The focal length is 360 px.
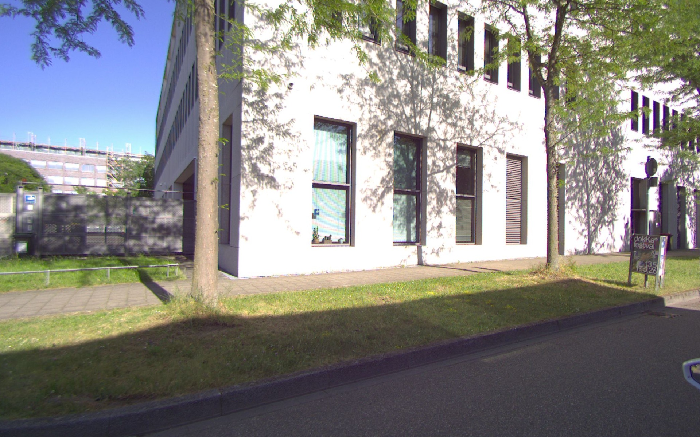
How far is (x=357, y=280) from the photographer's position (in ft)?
27.9

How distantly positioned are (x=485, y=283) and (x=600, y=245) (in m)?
15.7

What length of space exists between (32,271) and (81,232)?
18.0 feet

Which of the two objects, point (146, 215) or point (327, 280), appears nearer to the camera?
point (327, 280)

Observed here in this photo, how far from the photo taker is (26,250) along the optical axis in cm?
1030

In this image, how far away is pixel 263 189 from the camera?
9899mm

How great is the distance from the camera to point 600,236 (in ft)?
64.3

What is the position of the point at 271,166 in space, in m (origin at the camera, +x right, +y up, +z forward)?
(-2.25, 1.47, 10.00)

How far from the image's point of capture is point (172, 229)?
14.2 m

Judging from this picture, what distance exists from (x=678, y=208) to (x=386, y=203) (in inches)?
1024

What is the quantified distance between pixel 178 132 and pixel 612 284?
24.8 metres

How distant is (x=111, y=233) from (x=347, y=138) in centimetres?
928

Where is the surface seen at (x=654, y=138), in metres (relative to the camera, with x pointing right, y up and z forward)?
(16.01, 4.19, 19.06)

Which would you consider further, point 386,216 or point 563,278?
point 386,216

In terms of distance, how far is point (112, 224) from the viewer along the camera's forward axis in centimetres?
1315

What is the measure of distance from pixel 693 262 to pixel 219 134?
54.3ft

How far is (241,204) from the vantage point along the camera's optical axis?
31.5 feet

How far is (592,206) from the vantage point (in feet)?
62.9

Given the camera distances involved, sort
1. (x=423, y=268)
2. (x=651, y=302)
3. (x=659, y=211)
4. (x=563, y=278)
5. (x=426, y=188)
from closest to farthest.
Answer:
(x=651, y=302) → (x=563, y=278) → (x=423, y=268) → (x=426, y=188) → (x=659, y=211)

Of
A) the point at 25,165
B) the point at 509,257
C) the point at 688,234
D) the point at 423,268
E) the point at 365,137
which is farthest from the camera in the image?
the point at 25,165

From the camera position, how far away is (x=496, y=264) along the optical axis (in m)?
11.8

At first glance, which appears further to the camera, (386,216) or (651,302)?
(386,216)

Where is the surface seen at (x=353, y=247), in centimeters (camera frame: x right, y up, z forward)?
(2, -80, 1139)
